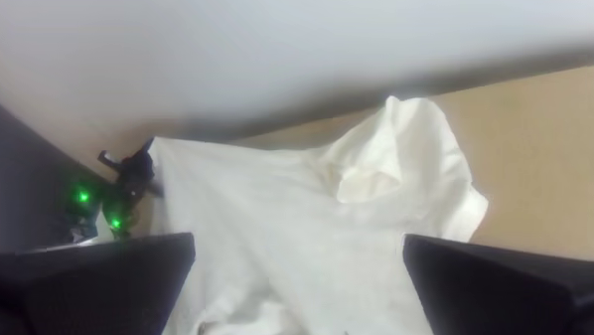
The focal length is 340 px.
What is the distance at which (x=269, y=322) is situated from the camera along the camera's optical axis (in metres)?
0.413

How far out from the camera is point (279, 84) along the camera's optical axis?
70.1 cm

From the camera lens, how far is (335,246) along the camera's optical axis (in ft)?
1.388

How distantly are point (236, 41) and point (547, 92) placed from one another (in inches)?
21.19

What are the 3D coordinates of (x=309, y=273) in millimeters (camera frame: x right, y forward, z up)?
(16, 423, -136)

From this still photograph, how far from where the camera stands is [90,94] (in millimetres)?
905

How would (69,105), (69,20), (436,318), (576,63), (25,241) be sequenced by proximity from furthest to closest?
(25,241) → (69,105) → (69,20) → (576,63) → (436,318)

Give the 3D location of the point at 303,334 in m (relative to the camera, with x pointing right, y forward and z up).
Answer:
(0.007, 0.380, -0.203)

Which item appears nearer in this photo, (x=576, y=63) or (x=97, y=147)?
(x=576, y=63)

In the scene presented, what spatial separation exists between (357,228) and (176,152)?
401mm

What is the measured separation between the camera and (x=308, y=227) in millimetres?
457

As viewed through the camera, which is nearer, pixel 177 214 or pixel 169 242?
pixel 169 242

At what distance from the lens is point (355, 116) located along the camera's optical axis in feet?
1.791

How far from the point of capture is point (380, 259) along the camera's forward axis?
381 millimetres

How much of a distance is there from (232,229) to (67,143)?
1311 mm

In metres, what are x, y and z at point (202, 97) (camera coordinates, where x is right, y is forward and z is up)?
(-0.232, 0.799, 0.168)

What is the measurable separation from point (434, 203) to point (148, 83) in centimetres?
72.9

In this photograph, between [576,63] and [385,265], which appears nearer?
[385,265]

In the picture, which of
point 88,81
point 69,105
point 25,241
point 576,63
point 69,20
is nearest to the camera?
point 576,63

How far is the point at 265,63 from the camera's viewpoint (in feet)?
2.134

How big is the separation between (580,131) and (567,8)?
23.6 cm

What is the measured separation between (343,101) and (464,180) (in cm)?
38.6

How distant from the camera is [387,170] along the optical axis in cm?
41.5
